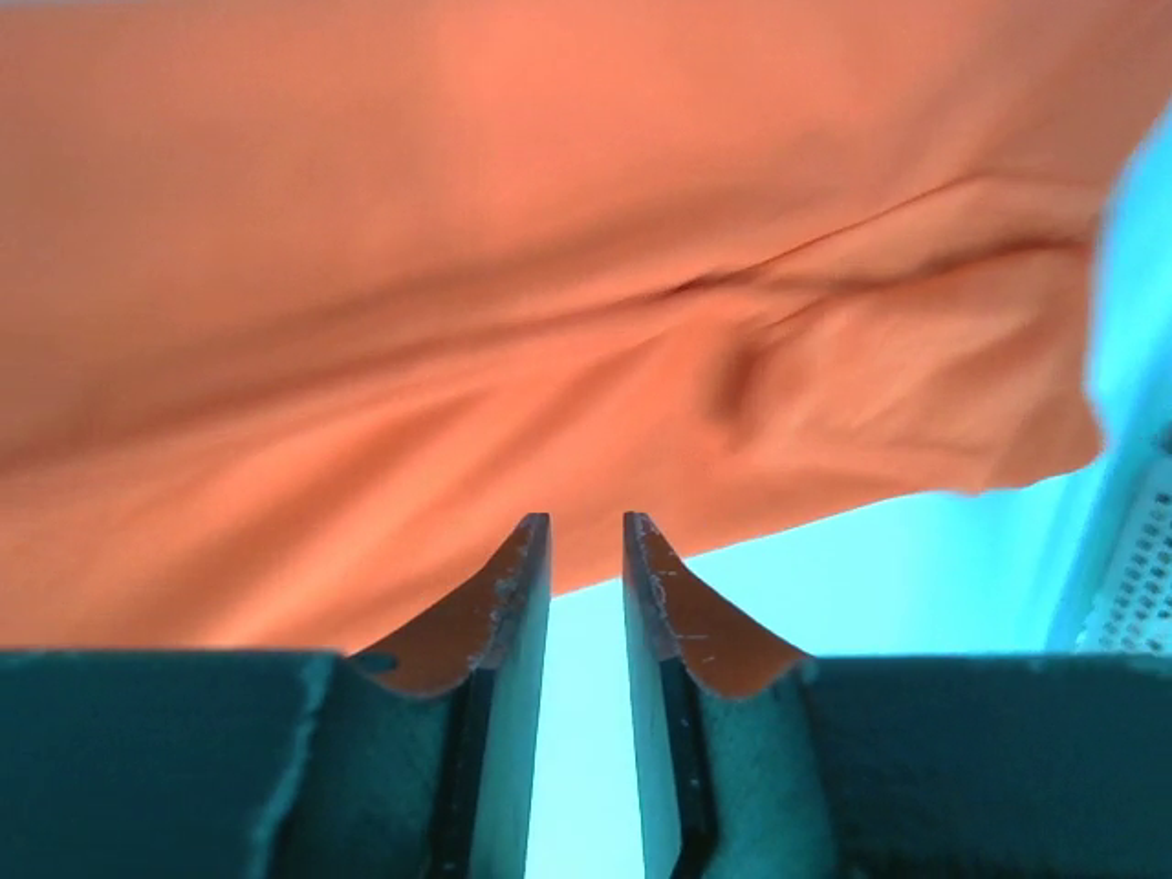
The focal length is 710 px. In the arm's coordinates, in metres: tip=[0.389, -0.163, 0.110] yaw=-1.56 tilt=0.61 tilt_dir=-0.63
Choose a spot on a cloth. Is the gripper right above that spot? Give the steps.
Cloth: at (376, 279)
Where the gripper would land: (470, 386)
Offset right in the picture: about -0.027 m
Offset up in the picture: about 0.038 m
Picture right, in the arm's axes = (cos(yaw), sin(yaw)) = (cos(-1.56), sin(-1.56)) = (0.011, -1.000)
Picture up, in the arm's axes = (-sin(yaw), cos(yaw)) = (1.000, 0.011)
Move = offset right * picture right + offset up * picture up = -0.027 * (0.011, -1.000) + 0.038 * (1.000, 0.011) = (0.038, 0.027) m
Goal = tip + move = (0.389, -0.163) + (0.038, 0.027) = (0.427, -0.136) m
Length of the move = sqrt(0.038^2 + 0.027^2) = 0.047 m
Lined up (within 0.02 m)? 0.047 >= 0.02, so no
